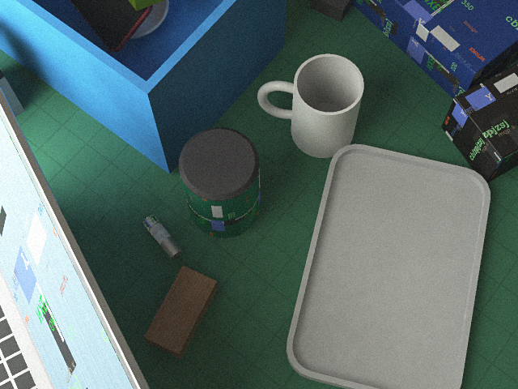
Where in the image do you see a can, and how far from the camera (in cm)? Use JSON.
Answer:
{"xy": [221, 181], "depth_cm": 71.1}

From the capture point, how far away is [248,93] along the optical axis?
871mm

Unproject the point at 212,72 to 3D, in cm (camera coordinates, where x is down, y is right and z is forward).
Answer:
(-11.8, -4.5, 76.7)

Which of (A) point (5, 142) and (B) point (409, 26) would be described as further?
(B) point (409, 26)

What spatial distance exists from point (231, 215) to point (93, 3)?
300 millimetres

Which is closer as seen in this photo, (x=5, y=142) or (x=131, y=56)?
(x=5, y=142)

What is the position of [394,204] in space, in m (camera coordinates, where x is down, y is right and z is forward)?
(0.010, 0.140, 0.816)

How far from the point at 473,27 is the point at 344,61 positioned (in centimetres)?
15.4

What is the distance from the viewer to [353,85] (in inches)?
31.31

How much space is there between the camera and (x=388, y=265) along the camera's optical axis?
2.596ft

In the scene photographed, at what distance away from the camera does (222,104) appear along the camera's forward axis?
83.9 centimetres

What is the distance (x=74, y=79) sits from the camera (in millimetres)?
792

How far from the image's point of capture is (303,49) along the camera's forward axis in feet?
2.926

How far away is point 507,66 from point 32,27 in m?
0.509

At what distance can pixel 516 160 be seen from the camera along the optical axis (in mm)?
811

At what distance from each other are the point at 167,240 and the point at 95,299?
20.7 centimetres

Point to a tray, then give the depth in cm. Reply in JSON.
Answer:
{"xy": [390, 273], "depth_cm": 78.8}

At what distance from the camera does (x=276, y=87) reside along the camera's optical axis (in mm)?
780

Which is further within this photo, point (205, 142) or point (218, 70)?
point (218, 70)
